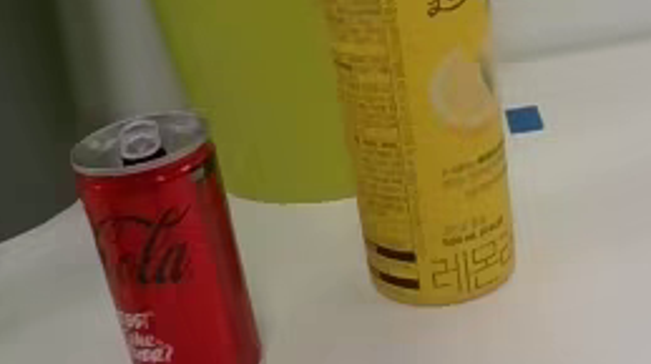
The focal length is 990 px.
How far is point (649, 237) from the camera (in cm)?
43.2
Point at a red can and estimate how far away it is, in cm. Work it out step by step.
Location: (157, 209)
Edge pixels: (106, 275), (236, 245)
Size in pixels = √((236 − 106)² + (275 − 245)²) = 133 px
True size ≈ 5.0 cm
Depth = focal length × true size / size in pixels = 990 × 5.0 / 133 = 37.2 cm
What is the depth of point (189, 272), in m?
0.362
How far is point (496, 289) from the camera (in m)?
0.420
